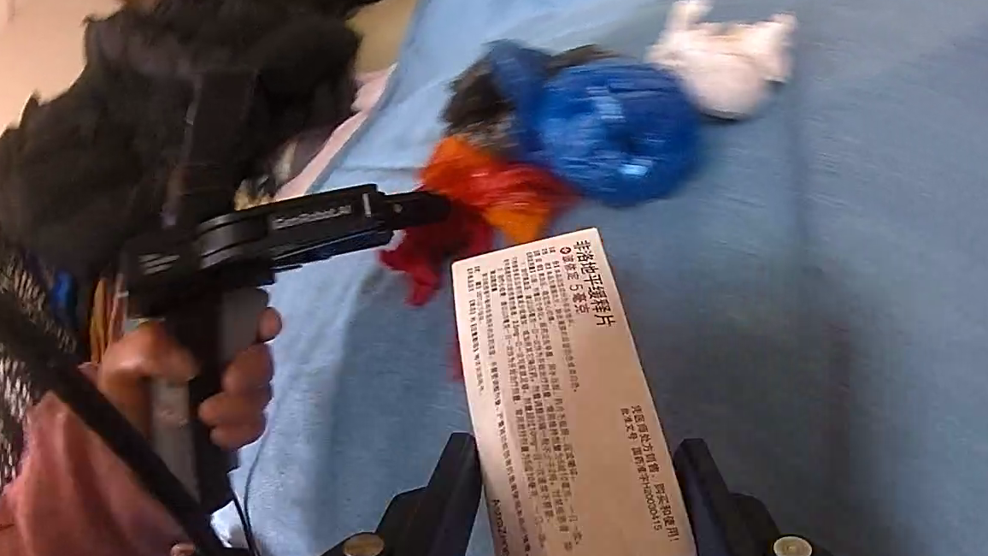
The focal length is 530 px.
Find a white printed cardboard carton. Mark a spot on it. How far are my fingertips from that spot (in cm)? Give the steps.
Where the fingertips would meet: at (575, 452), depth ≈ 12.9 cm
White printed cardboard carton: at (584, 498), depth ≈ 10.3 cm
Ahead = object depth - fingertip depth = 10.3 - 12.9 = -2.6 cm
Right of the fingertips ≈ 0.1 cm
Down from the fingertips ≈ 0.2 cm
Total distance = sqrt(ahead^2 + right^2 + down^2) = sqrt((-2.6)^2 + 0.1^2 + 0.2^2) = 2.6 cm
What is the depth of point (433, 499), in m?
0.092
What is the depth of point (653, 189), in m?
0.224
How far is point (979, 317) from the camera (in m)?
0.131
